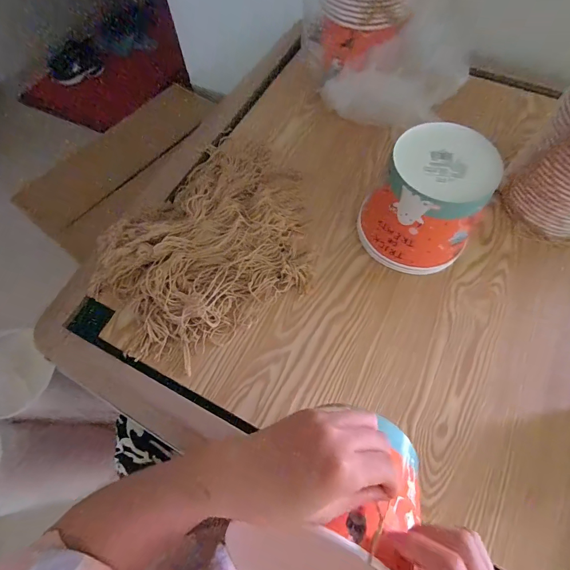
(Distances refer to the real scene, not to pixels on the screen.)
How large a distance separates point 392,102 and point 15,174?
0.638 m

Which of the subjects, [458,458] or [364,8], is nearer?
[458,458]

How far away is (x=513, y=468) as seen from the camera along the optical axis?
409mm

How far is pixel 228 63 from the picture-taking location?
2.340ft

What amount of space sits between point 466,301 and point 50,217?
688 mm

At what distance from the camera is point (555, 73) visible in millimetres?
646

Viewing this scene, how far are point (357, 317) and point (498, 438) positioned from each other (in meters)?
0.227

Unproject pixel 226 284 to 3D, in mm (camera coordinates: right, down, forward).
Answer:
(-82, 0, 480)

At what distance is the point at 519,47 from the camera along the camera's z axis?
0.644 meters

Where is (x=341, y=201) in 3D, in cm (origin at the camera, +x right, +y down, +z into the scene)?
(9.7, -14.3, 58.6)

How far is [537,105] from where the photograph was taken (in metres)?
0.670

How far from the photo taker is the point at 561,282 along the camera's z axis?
1.713 feet

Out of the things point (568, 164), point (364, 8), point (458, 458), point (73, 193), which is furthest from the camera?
point (73, 193)

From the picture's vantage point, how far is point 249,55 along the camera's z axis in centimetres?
73.1

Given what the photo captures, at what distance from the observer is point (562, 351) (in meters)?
0.476

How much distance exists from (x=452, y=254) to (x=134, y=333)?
0.461m

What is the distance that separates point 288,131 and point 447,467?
59.1 centimetres

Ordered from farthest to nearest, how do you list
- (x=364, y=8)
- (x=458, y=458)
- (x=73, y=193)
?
1. (x=73, y=193)
2. (x=364, y=8)
3. (x=458, y=458)

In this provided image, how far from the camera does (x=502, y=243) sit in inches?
21.32

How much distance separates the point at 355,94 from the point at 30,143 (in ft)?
1.795

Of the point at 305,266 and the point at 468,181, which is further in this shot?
the point at 305,266

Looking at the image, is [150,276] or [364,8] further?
[364,8]

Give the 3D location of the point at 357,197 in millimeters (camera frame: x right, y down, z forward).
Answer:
(126, -152, 593)
